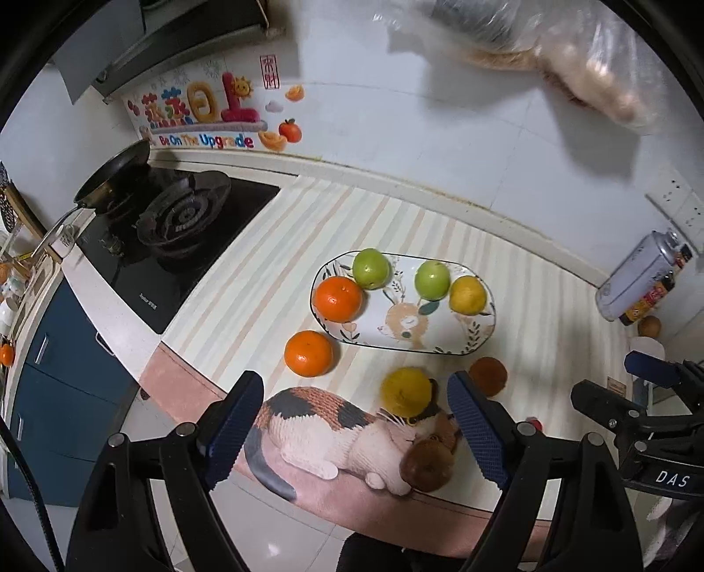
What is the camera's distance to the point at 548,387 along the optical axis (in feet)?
1.067

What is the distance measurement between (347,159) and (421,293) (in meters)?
0.326

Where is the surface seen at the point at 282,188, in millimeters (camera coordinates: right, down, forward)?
(-159, -244, 549)

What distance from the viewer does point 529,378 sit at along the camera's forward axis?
13.21 inches

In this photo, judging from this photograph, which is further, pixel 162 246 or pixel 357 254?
pixel 162 246

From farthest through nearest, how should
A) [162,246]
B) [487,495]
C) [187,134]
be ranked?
[187,134] > [162,246] > [487,495]

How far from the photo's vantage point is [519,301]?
40.3 cm

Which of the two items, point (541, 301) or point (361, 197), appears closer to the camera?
point (541, 301)

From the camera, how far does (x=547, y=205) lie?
37.3 cm

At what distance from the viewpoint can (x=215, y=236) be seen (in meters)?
0.479

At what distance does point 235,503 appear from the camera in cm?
80.8

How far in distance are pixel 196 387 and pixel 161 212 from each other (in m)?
0.432

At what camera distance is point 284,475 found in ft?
0.924

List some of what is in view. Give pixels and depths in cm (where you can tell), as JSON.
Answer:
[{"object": "black pan", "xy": [112, 174]}, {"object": "oval patterned plate", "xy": [440, 343], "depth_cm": 35.6}, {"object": "brown fruit", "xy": [428, 465], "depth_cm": 24.2}, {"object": "yellow citrus", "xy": [467, 295], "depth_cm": 34.5}, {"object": "gas hob", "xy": [176, 229], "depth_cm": 46.9}, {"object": "dull orange fruit", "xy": [487, 375], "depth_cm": 30.1}]

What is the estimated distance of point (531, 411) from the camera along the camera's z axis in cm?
31.0

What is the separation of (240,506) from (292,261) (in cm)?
105.6

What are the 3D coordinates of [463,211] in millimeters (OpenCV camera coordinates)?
(210, -169, 472)

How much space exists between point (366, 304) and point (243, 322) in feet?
0.624
